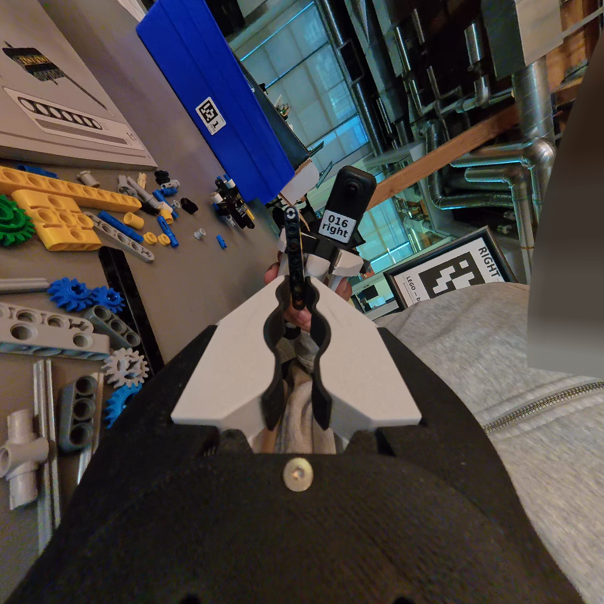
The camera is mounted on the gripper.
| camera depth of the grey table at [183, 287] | 18 cm |
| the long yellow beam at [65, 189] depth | 12 cm |
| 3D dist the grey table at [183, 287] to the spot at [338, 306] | 12 cm |
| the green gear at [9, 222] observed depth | 9 cm |
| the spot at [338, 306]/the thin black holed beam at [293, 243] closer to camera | the spot at [338, 306] |
